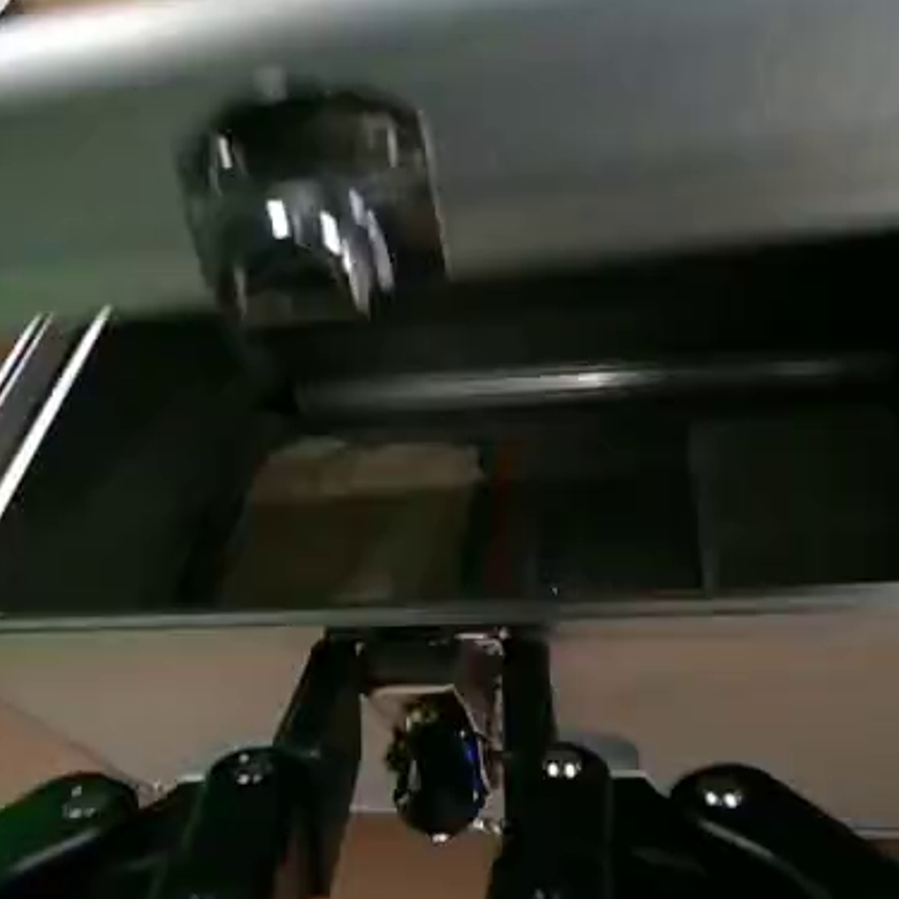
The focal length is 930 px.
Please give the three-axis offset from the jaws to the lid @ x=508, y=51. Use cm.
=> Seen from the gripper's frame, the fingertips reach the lid @ x=508, y=51 by moving 1.2 cm right, 9.9 cm up and 2.1 cm back.
